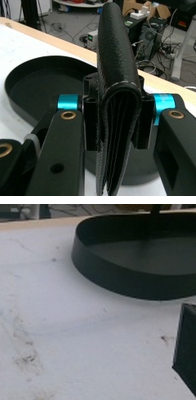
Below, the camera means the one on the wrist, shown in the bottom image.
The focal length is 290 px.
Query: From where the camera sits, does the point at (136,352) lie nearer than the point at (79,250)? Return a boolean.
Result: True
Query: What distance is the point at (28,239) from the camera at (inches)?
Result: 14.7
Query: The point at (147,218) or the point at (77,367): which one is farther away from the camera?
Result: point at (147,218)
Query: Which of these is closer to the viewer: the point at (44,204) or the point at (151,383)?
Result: point at (151,383)
